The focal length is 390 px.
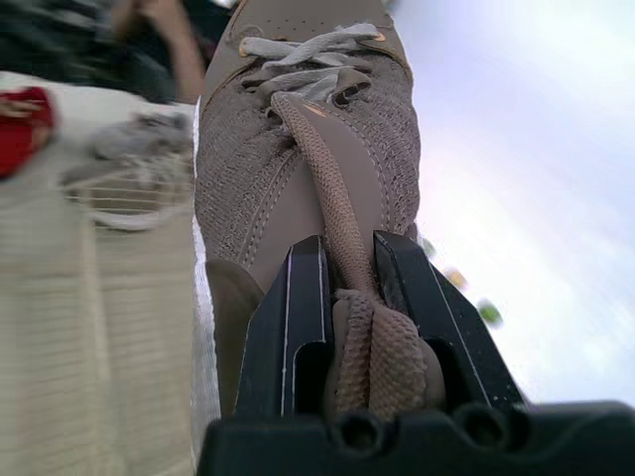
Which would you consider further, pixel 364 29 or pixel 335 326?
pixel 364 29

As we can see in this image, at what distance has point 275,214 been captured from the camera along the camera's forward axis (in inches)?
4.16

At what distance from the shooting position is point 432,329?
6.3 cm

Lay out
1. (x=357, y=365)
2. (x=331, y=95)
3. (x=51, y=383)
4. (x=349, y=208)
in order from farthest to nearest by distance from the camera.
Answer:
(x=51, y=383), (x=331, y=95), (x=349, y=208), (x=357, y=365)

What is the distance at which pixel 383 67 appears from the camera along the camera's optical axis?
0.511ft

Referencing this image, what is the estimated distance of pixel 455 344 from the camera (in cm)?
6.1

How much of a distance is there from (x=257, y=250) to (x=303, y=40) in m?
0.116

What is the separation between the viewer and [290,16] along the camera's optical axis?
0.182 m

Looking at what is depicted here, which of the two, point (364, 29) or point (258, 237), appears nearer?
point (258, 237)

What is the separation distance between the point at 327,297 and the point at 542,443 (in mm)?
39

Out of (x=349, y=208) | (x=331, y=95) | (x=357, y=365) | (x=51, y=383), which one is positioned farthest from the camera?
(x=51, y=383)

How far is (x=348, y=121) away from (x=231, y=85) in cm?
6.7

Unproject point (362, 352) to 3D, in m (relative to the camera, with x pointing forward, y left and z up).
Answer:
(0.065, -0.008, -0.019)

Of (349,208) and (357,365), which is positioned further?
(349,208)

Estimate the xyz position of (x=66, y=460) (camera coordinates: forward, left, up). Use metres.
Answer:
(0.309, 0.203, -0.180)

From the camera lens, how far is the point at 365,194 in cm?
10.4

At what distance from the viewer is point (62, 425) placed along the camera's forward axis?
324 millimetres

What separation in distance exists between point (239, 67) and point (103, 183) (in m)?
0.366

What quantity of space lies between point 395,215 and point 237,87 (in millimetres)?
94

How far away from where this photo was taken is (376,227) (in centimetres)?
10.0

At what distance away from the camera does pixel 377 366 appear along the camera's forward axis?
0.203ft

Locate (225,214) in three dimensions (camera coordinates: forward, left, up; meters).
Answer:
(0.117, 0.028, 0.007)
